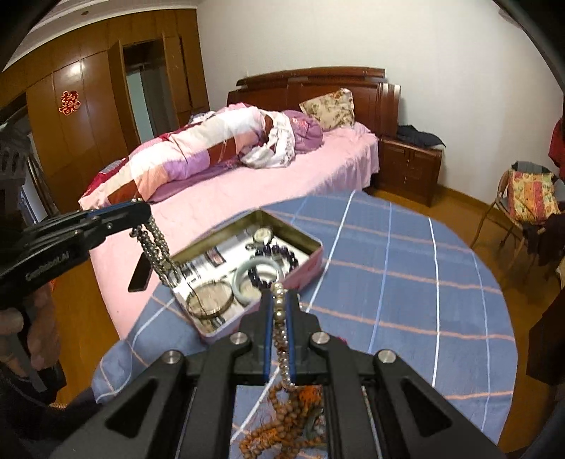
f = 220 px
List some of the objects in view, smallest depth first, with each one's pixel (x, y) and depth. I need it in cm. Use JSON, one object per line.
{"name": "gold bangle", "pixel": [209, 300], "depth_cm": 28.5}
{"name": "black bead bracelet", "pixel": [267, 250], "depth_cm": 34.1}
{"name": "black smartphone", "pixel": [139, 282], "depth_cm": 51.7}
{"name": "brown wooden nightstand", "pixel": [411, 172], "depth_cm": 137.1}
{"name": "floral pillow", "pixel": [332, 110], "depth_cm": 145.6}

